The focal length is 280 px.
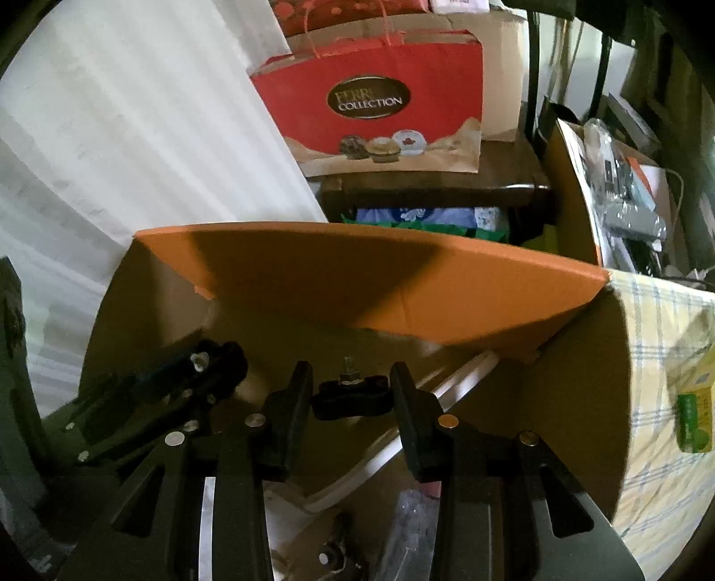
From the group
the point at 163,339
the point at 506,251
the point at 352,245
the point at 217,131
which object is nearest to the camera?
the point at 506,251

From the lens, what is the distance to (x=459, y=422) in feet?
0.244

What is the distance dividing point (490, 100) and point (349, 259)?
0.464 meters

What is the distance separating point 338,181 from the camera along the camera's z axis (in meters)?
0.471

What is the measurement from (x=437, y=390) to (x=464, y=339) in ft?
0.095

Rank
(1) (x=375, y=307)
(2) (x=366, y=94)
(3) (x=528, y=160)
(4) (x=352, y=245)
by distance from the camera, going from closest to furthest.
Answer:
(4) (x=352, y=245) → (1) (x=375, y=307) → (2) (x=366, y=94) → (3) (x=528, y=160)

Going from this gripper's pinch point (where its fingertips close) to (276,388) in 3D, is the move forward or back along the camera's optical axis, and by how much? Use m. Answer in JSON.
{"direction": "forward", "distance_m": 0.037}

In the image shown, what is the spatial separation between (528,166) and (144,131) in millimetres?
557

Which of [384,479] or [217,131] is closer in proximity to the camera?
[384,479]

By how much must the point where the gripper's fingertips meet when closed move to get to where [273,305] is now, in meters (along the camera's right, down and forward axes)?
(-0.050, -0.031, 0.041)

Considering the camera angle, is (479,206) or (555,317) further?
(479,206)

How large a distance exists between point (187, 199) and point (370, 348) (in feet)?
0.684

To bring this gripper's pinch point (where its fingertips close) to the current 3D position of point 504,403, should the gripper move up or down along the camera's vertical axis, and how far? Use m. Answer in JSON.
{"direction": "down", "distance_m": 0.021}

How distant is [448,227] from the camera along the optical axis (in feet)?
1.723

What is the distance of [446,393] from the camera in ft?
0.384

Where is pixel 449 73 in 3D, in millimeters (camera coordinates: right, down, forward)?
(125, -282, 246)

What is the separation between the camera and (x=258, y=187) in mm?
306

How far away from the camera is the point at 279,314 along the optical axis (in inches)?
7.27

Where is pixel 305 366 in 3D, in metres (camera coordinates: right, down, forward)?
(-0.019, 0.030, 0.114)

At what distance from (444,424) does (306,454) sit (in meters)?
0.105

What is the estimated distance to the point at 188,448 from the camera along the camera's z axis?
0.062 m

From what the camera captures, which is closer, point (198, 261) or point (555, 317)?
point (555, 317)

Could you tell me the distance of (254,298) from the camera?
0.169 meters

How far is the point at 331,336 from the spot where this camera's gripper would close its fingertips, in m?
0.043

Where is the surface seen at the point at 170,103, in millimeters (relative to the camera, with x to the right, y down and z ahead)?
(-159, -170, 158)

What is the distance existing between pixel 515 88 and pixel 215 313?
0.536 m

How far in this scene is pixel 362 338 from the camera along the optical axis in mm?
163
